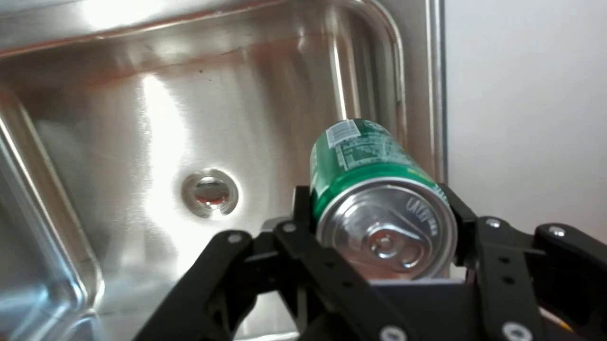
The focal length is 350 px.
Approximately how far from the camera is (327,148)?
0.174m

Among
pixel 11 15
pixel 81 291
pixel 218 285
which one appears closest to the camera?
pixel 218 285

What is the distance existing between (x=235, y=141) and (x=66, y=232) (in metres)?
0.230

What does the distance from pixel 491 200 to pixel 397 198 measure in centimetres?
21.3

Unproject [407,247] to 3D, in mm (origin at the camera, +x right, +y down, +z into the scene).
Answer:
(39, 29, 133)

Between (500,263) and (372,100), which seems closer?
(500,263)

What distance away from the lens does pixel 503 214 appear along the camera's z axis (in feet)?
0.993

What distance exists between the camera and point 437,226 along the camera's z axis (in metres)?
0.131

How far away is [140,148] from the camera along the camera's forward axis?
1.259 ft

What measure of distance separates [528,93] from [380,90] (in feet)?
0.361

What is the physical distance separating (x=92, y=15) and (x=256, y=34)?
0.129 metres

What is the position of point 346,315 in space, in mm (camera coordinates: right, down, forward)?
(9, 31, 76)

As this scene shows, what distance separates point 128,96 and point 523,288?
1.251 feet

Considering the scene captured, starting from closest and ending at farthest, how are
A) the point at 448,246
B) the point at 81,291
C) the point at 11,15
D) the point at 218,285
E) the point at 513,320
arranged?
the point at 513,320 < the point at 218,285 < the point at 448,246 < the point at 11,15 < the point at 81,291

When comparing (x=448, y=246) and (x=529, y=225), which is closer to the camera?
(x=448, y=246)

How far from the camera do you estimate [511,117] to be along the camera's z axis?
10.64 inches

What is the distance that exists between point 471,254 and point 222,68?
291 mm

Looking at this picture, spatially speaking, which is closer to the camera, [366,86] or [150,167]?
[366,86]

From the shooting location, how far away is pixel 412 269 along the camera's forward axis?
0.136 m

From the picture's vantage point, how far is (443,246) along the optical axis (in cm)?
13.3

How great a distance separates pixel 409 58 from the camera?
9.96 inches

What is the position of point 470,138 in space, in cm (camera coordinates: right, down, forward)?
(13.1, -2.7, 27.7)

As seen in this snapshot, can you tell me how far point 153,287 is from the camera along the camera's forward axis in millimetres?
442
